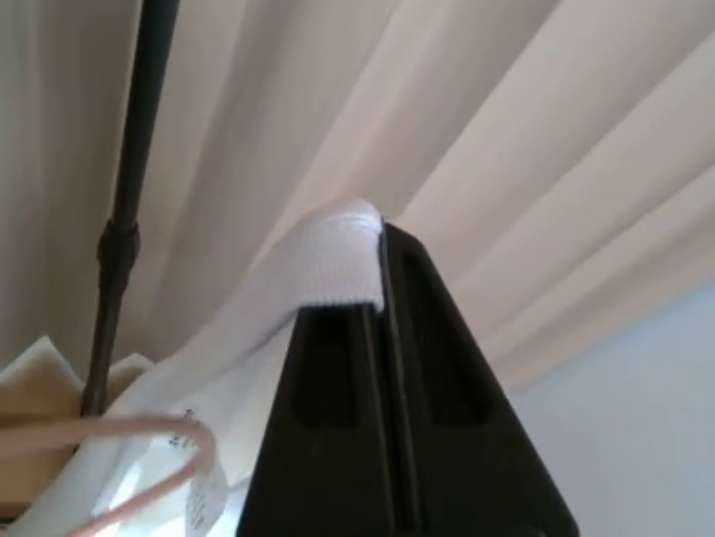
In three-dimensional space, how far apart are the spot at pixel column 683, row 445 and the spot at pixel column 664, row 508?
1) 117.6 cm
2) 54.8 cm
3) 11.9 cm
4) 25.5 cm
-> 3)
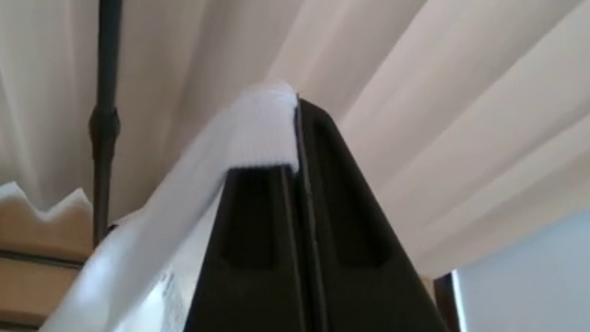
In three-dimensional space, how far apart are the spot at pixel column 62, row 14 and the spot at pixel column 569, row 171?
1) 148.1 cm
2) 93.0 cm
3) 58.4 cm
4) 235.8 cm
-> 2)
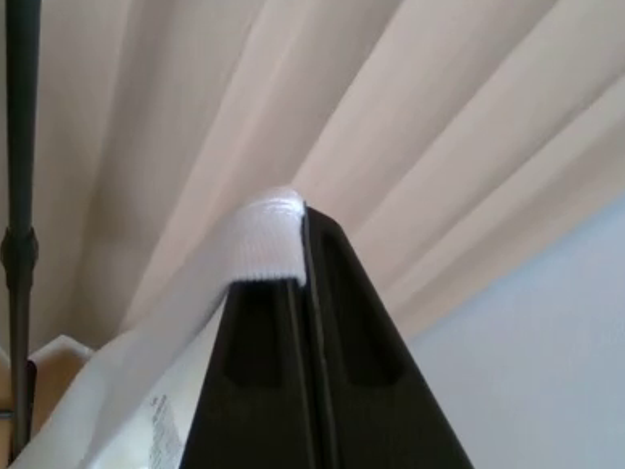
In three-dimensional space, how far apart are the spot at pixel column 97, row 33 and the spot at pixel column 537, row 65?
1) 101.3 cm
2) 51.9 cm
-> 2)
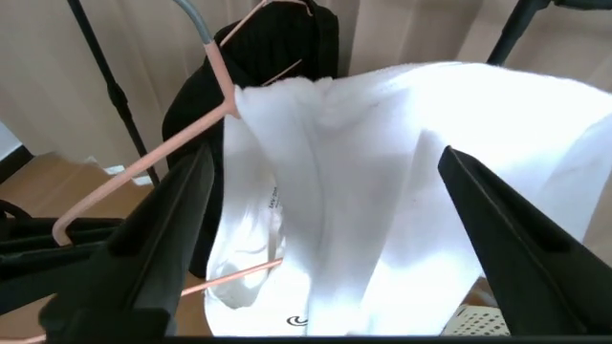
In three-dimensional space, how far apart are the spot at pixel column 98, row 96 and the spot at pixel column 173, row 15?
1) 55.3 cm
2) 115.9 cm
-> 1)
